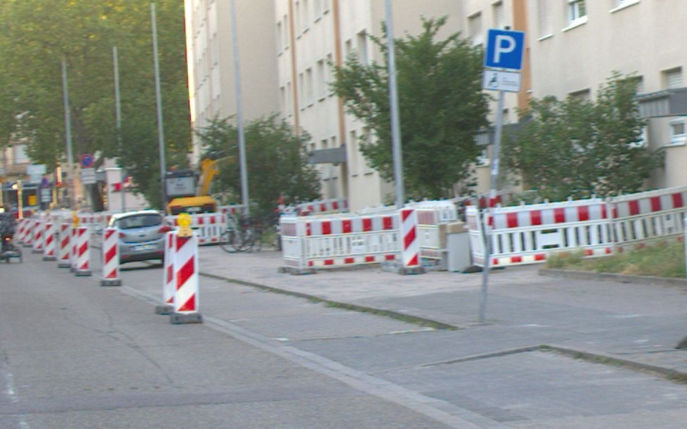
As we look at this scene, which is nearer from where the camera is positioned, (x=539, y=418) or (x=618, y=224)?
(x=539, y=418)

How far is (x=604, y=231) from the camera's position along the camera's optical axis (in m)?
39.6

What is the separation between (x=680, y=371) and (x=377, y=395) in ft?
7.72

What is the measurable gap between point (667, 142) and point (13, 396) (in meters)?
26.1

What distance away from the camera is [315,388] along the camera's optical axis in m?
19.3

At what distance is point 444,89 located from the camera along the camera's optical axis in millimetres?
50836

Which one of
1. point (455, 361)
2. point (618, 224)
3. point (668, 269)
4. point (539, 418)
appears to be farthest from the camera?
point (618, 224)

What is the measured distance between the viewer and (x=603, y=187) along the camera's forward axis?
42978 millimetres

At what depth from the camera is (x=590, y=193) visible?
43044mm

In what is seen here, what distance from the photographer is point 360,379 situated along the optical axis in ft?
65.6

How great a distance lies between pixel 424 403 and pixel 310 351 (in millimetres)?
6852

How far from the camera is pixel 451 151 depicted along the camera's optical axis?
167ft

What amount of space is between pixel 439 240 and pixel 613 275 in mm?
8243

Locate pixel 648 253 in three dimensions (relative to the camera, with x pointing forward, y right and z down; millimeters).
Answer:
(39566, 5129, 655)

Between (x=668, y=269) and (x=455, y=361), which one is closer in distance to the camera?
(x=455, y=361)

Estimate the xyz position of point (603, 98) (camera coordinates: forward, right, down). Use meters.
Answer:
(43.60, 4.81, -2.14)

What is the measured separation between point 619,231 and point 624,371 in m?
20.8

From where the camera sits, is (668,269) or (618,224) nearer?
(668,269)

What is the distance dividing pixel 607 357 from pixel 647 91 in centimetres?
2352

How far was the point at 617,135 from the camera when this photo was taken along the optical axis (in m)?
43.4

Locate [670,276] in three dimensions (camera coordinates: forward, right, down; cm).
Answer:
(3181, 442, 84)

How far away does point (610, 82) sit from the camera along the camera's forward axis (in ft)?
163

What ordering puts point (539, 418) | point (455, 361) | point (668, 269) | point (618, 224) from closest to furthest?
point (539, 418) → point (455, 361) → point (668, 269) → point (618, 224)
